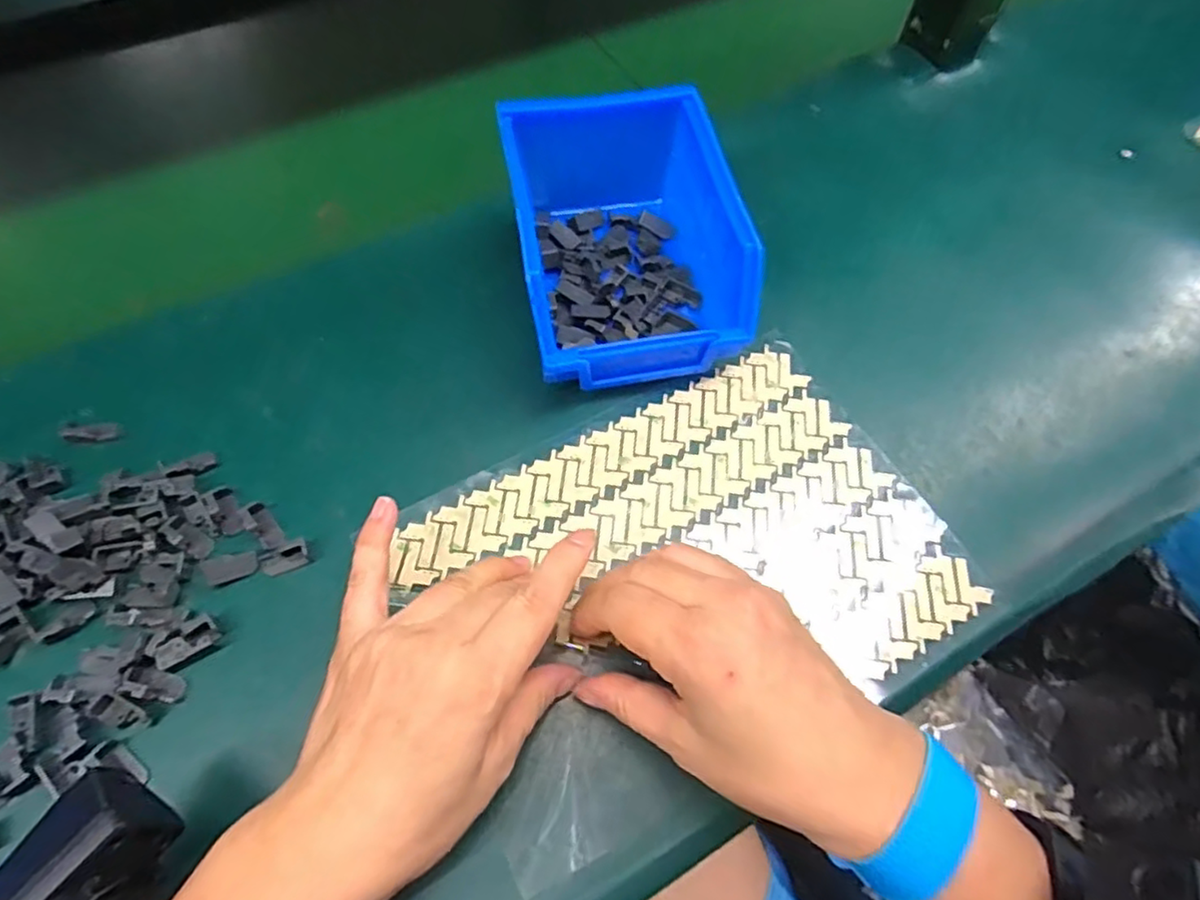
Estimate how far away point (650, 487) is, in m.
0.299
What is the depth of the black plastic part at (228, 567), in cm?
29.3
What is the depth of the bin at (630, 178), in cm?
34.4
